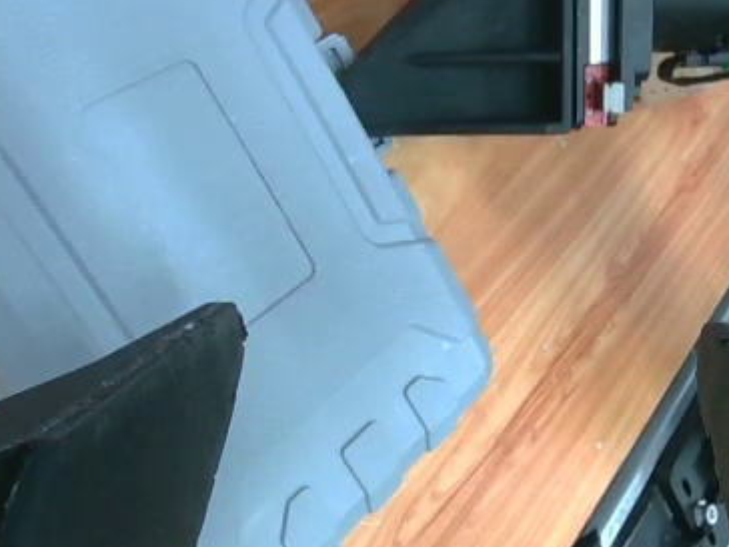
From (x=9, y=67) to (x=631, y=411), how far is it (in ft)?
1.047

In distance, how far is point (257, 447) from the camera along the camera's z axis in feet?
0.670

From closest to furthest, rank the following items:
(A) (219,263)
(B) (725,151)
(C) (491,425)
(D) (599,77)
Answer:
(A) (219,263) < (D) (599,77) < (C) (491,425) < (B) (725,151)

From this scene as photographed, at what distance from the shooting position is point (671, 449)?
0.398 m

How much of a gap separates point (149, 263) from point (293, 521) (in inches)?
2.98

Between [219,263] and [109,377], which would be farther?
[219,263]

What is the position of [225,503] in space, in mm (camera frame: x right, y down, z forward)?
(-33, 56, 199)

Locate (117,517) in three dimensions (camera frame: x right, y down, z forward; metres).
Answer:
(-0.031, 0.031, 0.106)

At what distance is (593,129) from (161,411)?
32.4 cm

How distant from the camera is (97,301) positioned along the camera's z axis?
184 millimetres

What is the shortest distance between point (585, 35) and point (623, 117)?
0.200 metres

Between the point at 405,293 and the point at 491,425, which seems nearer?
the point at 405,293

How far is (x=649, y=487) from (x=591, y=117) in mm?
231

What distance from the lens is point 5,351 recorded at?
180 mm

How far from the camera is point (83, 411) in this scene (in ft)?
0.320

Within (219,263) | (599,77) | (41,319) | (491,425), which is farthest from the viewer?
(491,425)

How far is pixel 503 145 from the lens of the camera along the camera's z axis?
0.347 metres

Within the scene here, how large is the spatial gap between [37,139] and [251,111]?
0.177 feet

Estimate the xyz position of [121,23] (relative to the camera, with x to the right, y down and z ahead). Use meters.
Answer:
(-0.058, -0.060, 0.193)

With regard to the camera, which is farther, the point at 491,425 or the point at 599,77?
the point at 491,425

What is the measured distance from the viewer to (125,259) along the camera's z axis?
188mm

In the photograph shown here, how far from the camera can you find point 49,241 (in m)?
0.179

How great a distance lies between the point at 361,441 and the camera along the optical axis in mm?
222
